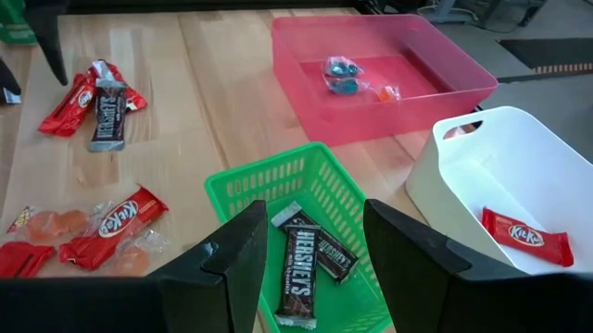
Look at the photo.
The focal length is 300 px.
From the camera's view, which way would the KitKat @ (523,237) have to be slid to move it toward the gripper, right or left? left
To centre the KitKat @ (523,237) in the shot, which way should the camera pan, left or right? right
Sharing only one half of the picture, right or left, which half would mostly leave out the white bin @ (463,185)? left
